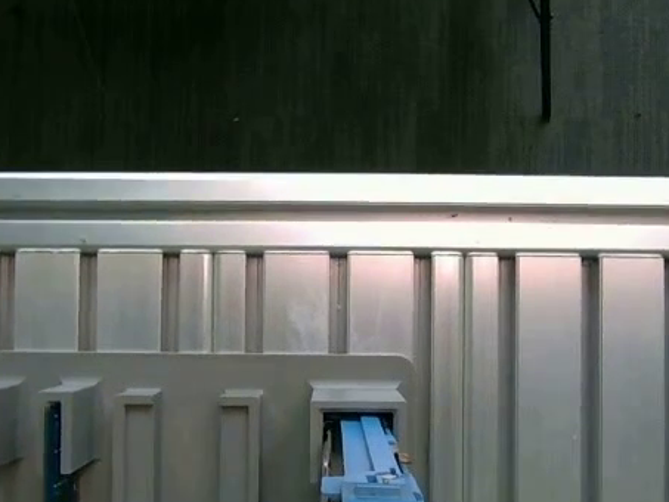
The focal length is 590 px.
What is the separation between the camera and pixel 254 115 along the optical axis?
3.701 feet

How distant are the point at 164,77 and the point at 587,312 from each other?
3.385ft

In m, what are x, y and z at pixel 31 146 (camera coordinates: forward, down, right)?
(1.129, -0.199, -0.580)

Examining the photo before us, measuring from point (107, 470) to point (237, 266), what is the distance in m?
0.111

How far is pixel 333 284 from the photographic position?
0.277 meters

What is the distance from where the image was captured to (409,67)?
1137mm

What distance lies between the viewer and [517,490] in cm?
26.4

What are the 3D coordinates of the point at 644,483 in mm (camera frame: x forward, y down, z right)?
(266, 110, 147)

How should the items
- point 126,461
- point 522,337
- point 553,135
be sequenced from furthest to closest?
point 553,135 → point 522,337 → point 126,461

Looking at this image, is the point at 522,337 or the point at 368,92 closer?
the point at 522,337

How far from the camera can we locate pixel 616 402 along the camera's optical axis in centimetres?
27.0

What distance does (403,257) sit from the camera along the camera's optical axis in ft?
0.909

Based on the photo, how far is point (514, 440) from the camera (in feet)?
0.879

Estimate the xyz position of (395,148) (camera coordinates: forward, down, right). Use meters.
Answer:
(1.122, -0.193, 0.115)

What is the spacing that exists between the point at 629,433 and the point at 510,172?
35.58 inches

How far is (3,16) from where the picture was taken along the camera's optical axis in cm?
115.2

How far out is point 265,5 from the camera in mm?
1148

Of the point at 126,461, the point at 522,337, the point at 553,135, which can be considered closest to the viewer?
the point at 126,461

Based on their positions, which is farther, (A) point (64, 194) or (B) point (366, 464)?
(A) point (64, 194)

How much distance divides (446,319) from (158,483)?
0.499ft

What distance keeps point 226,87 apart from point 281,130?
0.436ft

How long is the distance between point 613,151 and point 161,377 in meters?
1.086
